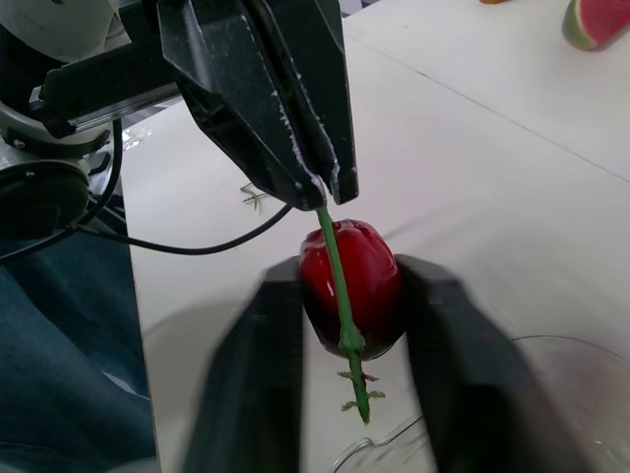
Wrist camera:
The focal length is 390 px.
est. distance pixel (94, 38) to the thin green stem at (333, 261) - 165 mm.
pixel (167, 44)-pixel (21, 65) closer to camera - Pixel (167, 44).
straight-line distance the glossy red cherry at (370, 280) to pixel (271, 165) - 30 mm.
